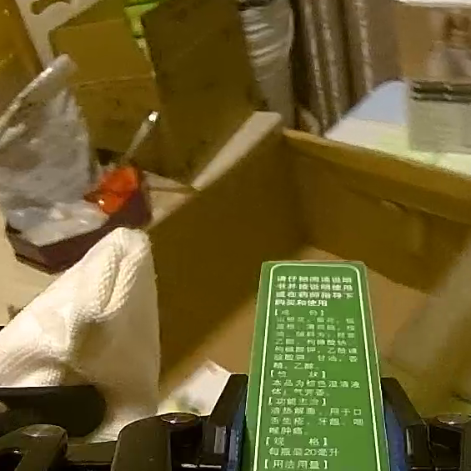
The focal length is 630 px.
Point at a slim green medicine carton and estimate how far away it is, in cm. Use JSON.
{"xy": [315, 399], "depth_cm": 11.9}
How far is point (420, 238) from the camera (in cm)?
50.6
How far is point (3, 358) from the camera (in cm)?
19.0
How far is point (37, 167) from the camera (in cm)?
116.5
